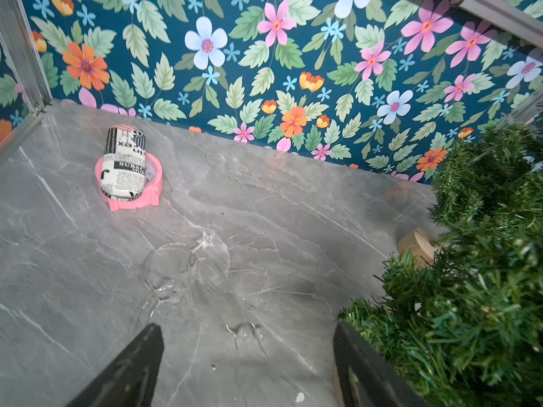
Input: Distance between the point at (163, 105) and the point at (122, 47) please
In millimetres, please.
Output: About 127 millimetres
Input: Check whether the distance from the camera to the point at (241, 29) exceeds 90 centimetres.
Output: No
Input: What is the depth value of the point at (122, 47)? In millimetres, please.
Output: About 449 millimetres
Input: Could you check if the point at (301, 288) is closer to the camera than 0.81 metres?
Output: Yes
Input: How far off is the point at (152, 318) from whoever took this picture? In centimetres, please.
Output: About 29.0 centimetres
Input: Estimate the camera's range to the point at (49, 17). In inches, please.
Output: About 15.6 inches
